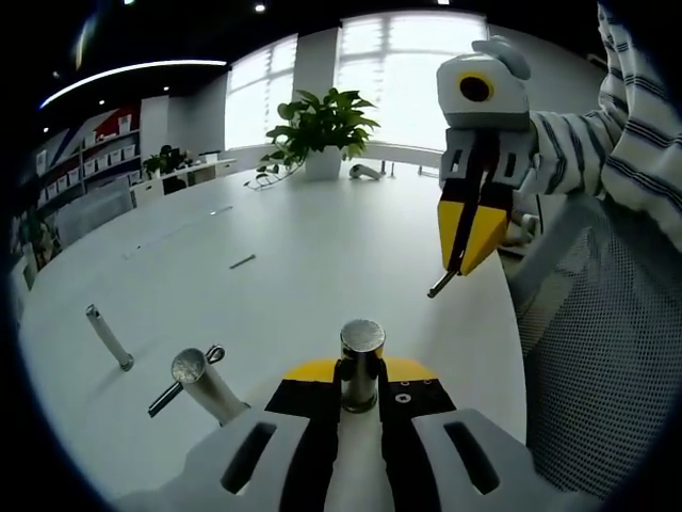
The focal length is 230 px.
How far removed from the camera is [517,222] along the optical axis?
1401 mm

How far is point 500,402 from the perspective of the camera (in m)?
0.113

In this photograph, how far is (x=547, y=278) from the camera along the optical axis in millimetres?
203

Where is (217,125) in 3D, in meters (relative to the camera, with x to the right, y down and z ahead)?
(-2.658, -2.605, 3.164)

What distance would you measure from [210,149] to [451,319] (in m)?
5.025

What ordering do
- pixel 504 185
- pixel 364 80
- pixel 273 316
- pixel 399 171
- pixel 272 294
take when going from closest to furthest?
pixel 504 185 < pixel 273 316 < pixel 272 294 < pixel 399 171 < pixel 364 80

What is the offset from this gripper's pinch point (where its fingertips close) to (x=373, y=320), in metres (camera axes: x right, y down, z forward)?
(0.012, -0.006, 0.076)

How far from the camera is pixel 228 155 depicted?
129.65 inches

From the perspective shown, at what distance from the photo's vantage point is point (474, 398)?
0.395ft

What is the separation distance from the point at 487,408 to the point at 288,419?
0.448 ft

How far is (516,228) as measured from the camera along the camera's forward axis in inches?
53.90

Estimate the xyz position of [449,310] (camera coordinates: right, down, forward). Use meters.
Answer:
(0.091, 0.049, 0.204)

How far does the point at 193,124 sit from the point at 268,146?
273.3 centimetres

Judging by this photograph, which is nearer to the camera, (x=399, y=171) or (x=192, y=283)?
(x=192, y=283)

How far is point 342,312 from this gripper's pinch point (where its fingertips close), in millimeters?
86

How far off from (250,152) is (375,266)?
3.750m

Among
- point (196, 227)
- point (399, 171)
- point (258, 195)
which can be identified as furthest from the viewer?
point (399, 171)

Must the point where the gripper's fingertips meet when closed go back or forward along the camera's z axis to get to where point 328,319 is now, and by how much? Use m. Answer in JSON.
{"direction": "forward", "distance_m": 0.075}

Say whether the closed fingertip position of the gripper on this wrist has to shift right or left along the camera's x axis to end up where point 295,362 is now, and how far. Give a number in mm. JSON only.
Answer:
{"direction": "left", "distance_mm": 47}

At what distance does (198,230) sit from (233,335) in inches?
11.67

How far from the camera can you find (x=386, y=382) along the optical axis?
0.082 m

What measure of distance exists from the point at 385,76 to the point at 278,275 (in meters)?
2.614

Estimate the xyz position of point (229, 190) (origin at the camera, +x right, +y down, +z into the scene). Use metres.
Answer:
(-0.432, -0.240, 0.660)

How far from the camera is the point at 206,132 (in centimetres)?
334.1

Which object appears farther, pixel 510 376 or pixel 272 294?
pixel 272 294

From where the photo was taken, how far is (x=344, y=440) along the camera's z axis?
3.93 inches

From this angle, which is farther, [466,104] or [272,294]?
[272,294]
